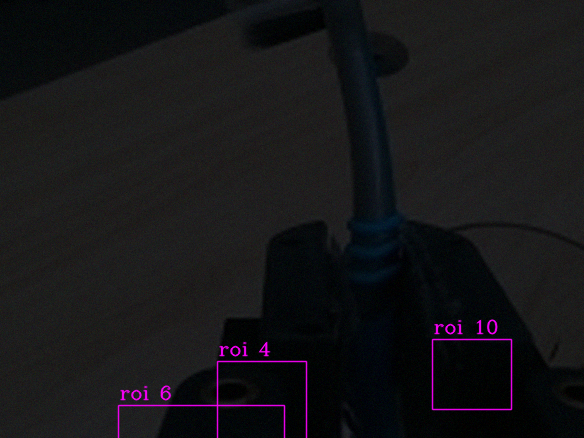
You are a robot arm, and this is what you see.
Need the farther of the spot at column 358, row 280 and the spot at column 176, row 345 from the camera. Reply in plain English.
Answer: That would be the spot at column 176, row 345.
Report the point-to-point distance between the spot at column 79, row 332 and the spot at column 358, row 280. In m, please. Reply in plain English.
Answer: I'd say 0.227 metres.
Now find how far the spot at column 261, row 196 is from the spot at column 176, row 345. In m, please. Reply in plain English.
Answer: Roughly 0.093 metres.
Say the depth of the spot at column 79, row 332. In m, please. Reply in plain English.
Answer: The camera is 0.297 metres from the spot at column 79, row 332.
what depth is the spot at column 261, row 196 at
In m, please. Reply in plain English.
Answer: That's 0.353 metres.
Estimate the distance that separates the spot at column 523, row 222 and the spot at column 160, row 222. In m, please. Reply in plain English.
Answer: ~0.178 metres
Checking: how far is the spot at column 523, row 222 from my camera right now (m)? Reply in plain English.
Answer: Depth: 0.346 metres.
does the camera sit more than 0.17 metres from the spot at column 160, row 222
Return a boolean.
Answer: True
